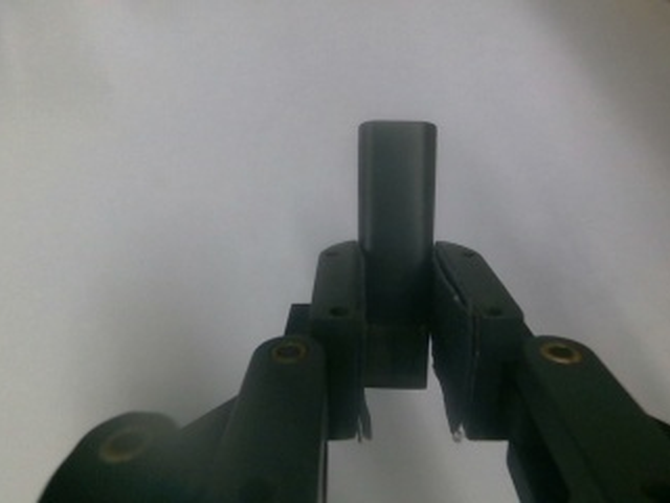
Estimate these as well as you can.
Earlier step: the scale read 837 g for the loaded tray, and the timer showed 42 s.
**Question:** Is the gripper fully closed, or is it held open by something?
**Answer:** It is closed on an object, which keeps its fingers slightly apart.

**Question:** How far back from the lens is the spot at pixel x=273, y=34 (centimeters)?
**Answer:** 22.6 centimetres

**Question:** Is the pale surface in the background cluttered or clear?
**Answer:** The pale surface is clear, with nothing else resting on it.

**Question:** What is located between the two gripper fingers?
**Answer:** a dark oblong block

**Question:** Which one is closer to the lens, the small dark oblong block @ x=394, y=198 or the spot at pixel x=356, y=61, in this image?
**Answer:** The small dark oblong block @ x=394, y=198

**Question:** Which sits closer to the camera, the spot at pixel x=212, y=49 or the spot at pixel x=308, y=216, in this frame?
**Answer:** The spot at pixel x=308, y=216

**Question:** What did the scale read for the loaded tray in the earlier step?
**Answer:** 837 g

